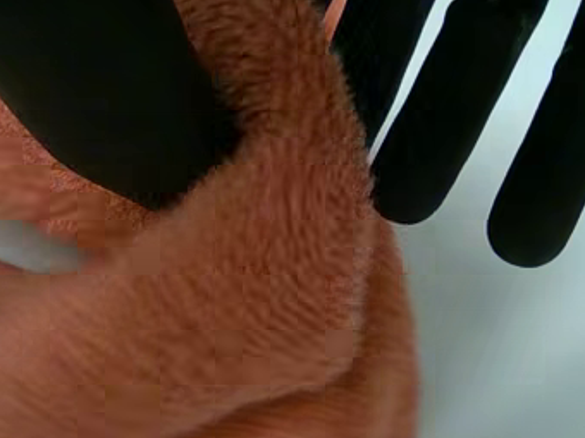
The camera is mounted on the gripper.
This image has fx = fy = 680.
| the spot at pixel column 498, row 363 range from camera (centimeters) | 21 |
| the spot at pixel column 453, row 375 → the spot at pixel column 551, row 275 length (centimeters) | 5 |
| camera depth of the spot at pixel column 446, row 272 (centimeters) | 22 |
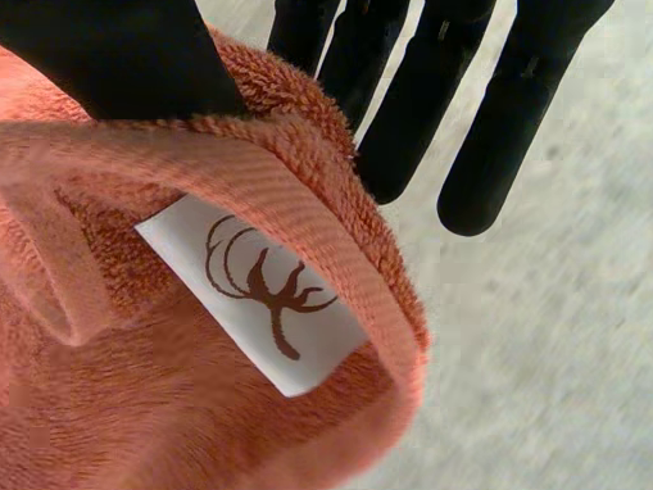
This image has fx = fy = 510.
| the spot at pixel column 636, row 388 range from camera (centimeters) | 48 |
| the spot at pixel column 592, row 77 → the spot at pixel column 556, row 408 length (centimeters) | 33 |
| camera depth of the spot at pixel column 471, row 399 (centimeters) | 50 |
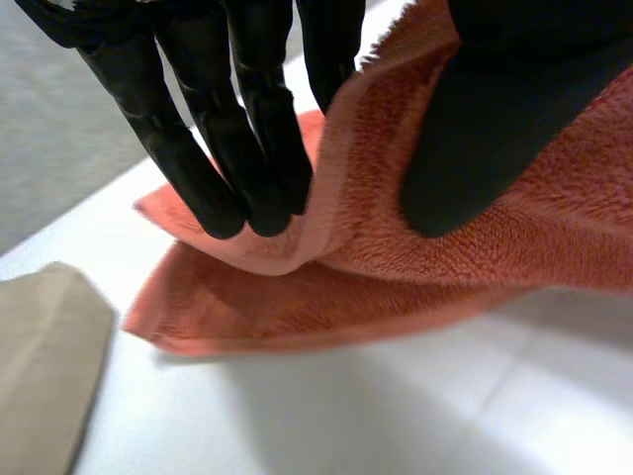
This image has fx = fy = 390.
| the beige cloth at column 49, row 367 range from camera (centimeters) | 18 |
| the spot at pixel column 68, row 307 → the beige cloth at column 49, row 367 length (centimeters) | 4 |
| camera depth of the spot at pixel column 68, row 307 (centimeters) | 21 |
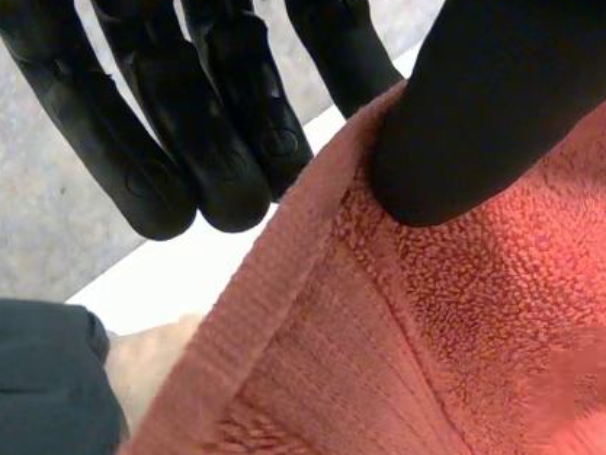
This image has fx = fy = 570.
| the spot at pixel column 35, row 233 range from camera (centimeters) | 59 |
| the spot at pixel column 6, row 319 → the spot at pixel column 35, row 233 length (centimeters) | 27 |
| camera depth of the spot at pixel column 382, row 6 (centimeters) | 74 |
